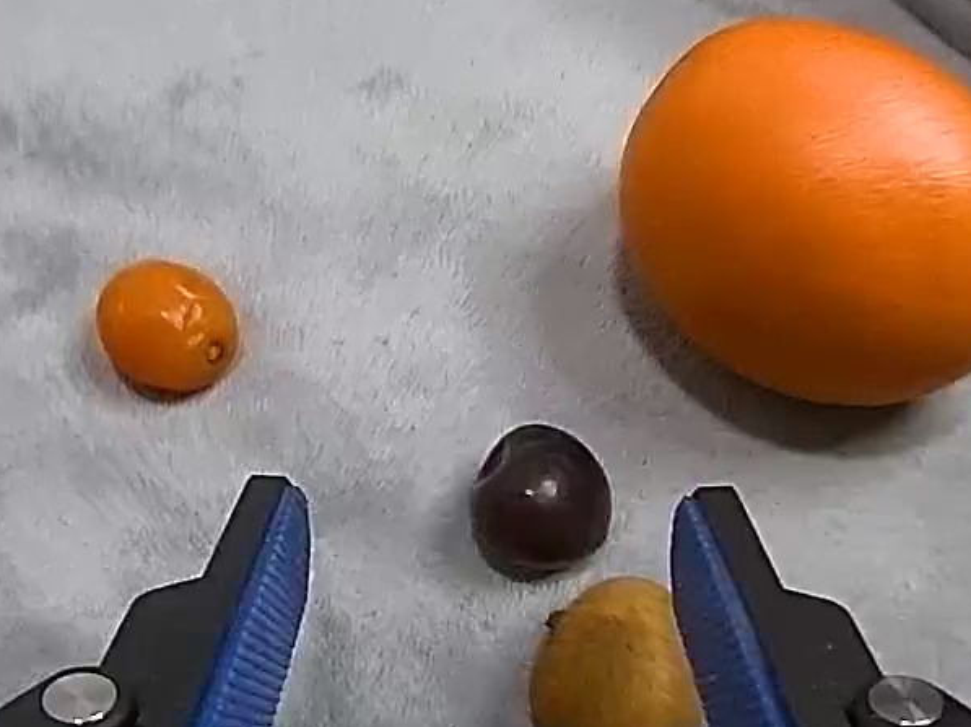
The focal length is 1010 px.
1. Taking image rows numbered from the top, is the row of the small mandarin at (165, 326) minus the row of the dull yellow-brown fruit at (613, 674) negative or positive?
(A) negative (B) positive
A
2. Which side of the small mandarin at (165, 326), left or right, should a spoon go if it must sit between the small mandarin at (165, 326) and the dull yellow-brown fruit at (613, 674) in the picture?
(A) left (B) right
B
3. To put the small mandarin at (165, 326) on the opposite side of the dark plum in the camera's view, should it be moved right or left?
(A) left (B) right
B
